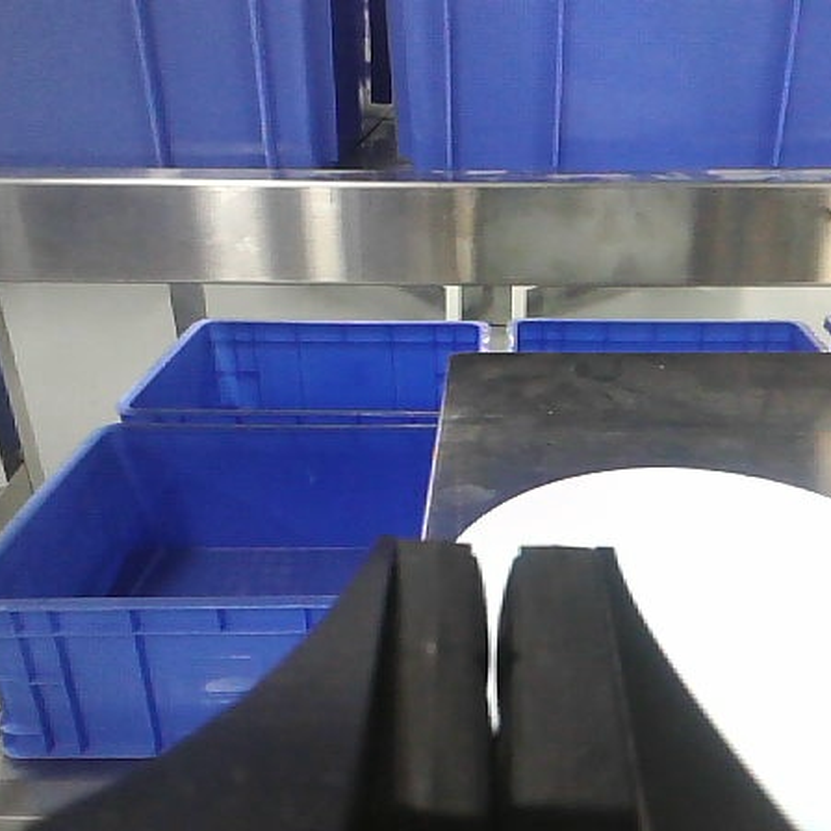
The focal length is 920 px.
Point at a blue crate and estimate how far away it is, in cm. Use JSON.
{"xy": [173, 564], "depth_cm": 106.5}
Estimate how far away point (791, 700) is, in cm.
27.8
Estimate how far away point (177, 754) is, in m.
0.07
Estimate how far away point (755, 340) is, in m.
1.23
